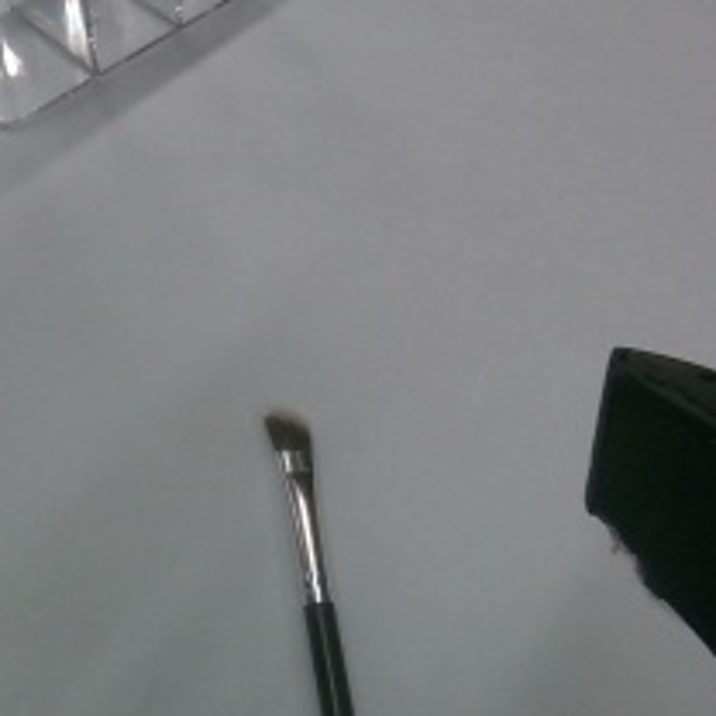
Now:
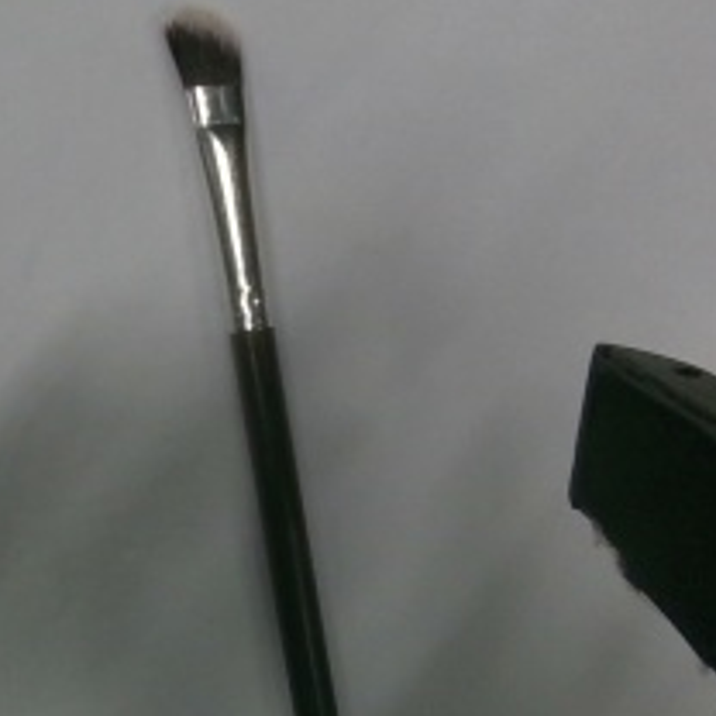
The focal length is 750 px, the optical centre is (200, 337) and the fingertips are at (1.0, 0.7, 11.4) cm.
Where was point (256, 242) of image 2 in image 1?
[322, 549]
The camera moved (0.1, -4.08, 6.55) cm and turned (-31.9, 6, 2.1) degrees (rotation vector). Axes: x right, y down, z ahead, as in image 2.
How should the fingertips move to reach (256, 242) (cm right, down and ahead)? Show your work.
Match in image 1: (322, 549)
Lens distortion: small
Without the rotation = (322, 549) rotated by (31.9, -6, -2.1) degrees = (240, 117)
Parallax in y = 117 - 242 = -125 px
Pixels from centre = 117 - 337 = -220 px
Depth = (focal length * move down - pixels from centre * move ahead) / parallax = (750 * (-4.08) - (-220) * 6.55) / (-125) = (-3060 - (-1441)) / (-125) = -1619 / (-125) = 13.0 cm
Right of the camera = (x - centre x) * depth / focal length = (256 - 200) * 13.0 / 750 = 1.0 cm
Down from the camera = (y - centre y) * depth / focal length = (242 - 337) * 13.0 / 750 = -1.6 cm
Offset = (right, down, depth) - fingertips = (1.0, -1.6, 13.0) - (1.0, 0.7, 11.4) = (0.0, -2.3, 1.6) cm
Would the fingertips close on that exact spot? no
